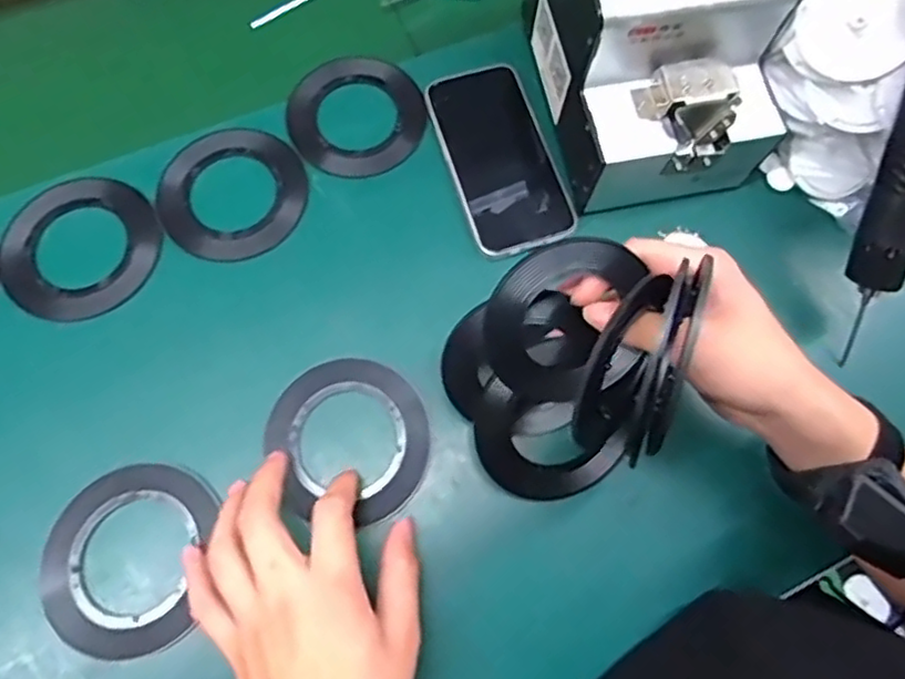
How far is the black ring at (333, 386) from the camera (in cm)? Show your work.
Opposite edges: (357, 358), (358, 527)
Physical size across the line of sight: about 10.4 cm
Size in pixels = sqrt((358 - 357)^2 + (527 - 358)^2) = 169 px
Focal length: about 690 px
Depth = focal length * physical size / size in pixels = 690 * 10.4 / 169 = 42.5 cm
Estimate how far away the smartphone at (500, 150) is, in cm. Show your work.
Opposite edges: (461, 73), (531, 249)
Physical size across the line of sight: about 13.7 cm
Size in pixels = sqrt((531 - 461)^2 + (249 - 73)^2) = 189 px
Depth = focal length * physical size / size in pixels = 690 * 13.7 / 189 = 50.0 cm
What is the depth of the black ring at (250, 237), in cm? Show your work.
Opposite edges: (156, 194), (308, 194)
Physical size across the line of sight: about 10.8 cm
Size in pixels = 308 - 156 = 152 px
Depth = focal length * physical size / size in pixels = 690 * 10.8 / 152 = 49.0 cm
